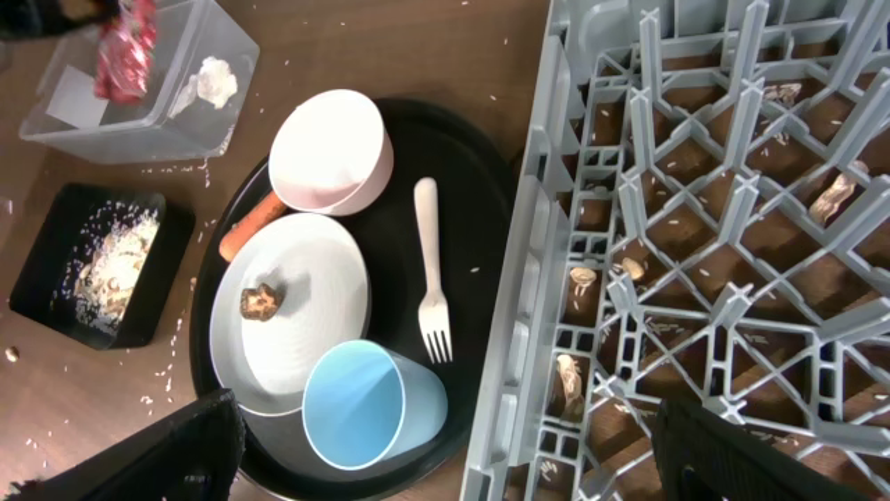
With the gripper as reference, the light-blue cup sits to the left.
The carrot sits 42.0 cm from the gripper's fingertips.
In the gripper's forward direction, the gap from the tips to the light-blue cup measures 19.0 cm.
